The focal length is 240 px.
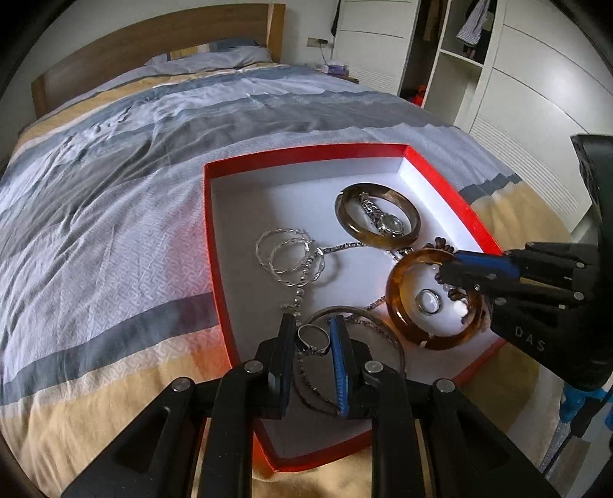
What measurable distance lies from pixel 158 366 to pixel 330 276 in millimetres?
125

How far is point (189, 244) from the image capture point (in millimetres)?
162

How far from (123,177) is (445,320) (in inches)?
14.29

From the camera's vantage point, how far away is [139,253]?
0.15 m

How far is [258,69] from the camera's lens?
0.81 meters

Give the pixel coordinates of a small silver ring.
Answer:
(313,339)

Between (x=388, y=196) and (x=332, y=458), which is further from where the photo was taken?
(x=388, y=196)

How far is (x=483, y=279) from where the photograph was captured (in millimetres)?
118

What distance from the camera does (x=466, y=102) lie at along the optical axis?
1.16 metres

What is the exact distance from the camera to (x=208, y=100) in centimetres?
41.9

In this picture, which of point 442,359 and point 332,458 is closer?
point 332,458

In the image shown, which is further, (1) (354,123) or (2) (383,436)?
(1) (354,123)

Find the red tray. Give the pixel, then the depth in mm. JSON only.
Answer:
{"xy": [212, 244], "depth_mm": 126}

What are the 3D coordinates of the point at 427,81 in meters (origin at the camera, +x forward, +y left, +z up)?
(1.175, -0.834, 1.290)

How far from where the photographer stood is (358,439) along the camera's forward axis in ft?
0.26

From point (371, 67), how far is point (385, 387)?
6.063 feet

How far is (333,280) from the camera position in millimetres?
159

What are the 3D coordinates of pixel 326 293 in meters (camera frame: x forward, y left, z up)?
(0.153, -0.010, -0.021)

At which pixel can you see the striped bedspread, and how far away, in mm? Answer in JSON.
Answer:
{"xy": [115, 215], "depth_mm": 172}

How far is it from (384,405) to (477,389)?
11.0cm
